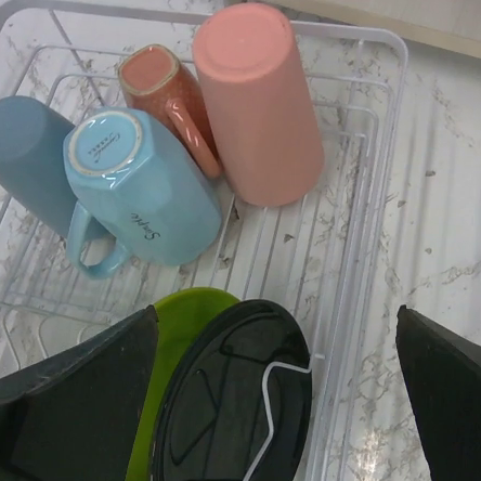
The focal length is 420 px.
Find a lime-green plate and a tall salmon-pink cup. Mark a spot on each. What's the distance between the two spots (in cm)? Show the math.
Lime-green plate: at (190, 309), depth ≈ 25.4 cm
Tall salmon-pink cup: at (250, 70), depth ≈ 23.6 cm
Offset across the image ≈ 14.0 cm
Depth offset = 25.4 - 23.6 = 1.8 cm
Distance = √(offset across the image² + depth offset²) = √(14.0² + 1.8²) = 14.1 cm
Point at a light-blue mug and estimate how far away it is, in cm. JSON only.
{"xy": [134, 179], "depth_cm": 24.7}
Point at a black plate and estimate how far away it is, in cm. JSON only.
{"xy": [194, 468], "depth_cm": 22.7}
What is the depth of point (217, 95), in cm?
25.5
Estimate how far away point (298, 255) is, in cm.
36.0
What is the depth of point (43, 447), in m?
0.079
